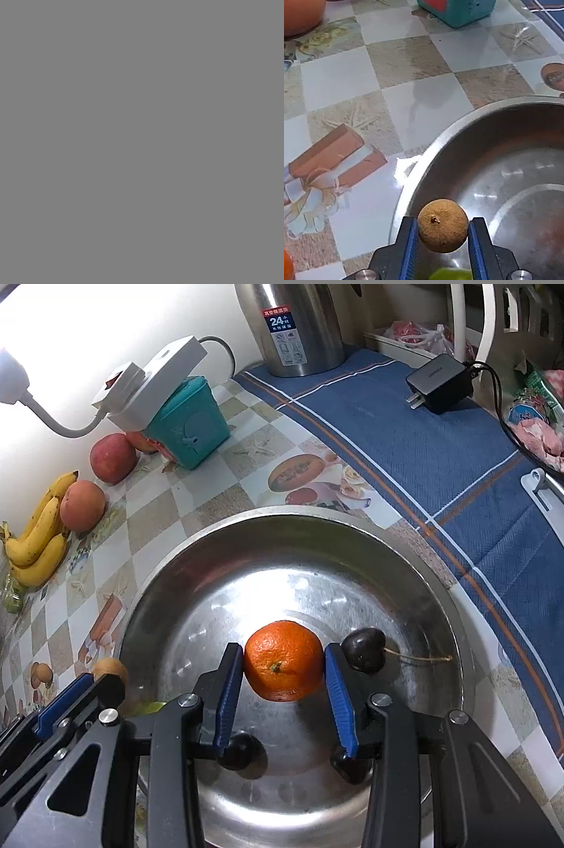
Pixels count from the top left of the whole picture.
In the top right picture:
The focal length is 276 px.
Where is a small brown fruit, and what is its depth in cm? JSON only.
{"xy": [443, 225], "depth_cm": 12.1}
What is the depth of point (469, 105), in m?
0.228
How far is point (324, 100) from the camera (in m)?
0.217
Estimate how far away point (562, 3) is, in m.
0.344
